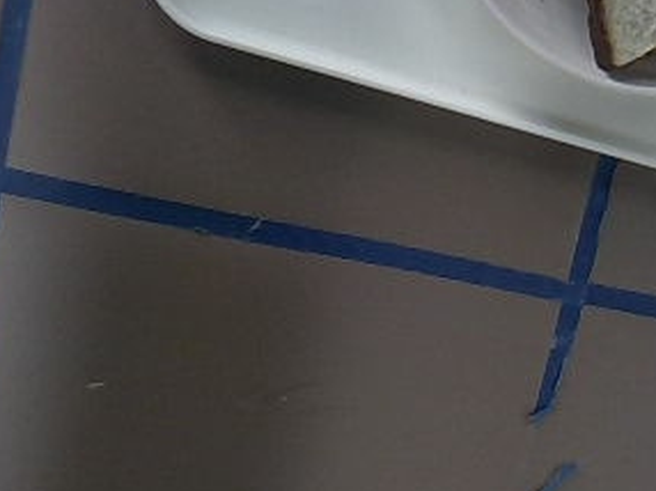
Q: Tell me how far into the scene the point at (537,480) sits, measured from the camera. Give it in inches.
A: approximately 18.6 in
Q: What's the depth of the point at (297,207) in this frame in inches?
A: approximately 18.0 in
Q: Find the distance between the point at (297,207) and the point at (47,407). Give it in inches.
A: approximately 5.4 in
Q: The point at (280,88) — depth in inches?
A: approximately 17.8 in
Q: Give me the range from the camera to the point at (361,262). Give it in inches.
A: approximately 18.1 in
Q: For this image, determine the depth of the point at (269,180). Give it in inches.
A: approximately 17.9 in
